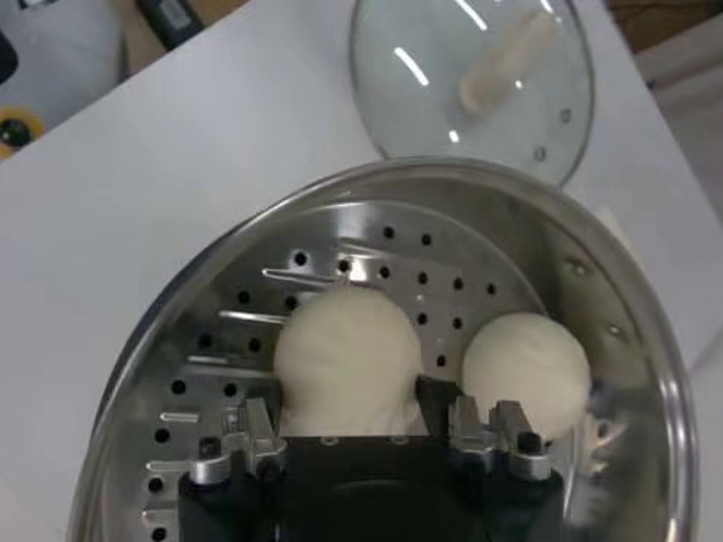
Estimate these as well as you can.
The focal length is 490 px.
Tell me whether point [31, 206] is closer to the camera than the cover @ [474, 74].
Yes
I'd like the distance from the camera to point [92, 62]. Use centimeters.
Approx. 80.9cm
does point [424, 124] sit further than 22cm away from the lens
Yes
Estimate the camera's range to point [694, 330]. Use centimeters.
Approx. 57.1cm
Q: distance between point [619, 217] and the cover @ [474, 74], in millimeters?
Approx. 237mm
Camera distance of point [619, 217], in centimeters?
Approx. 55.2cm
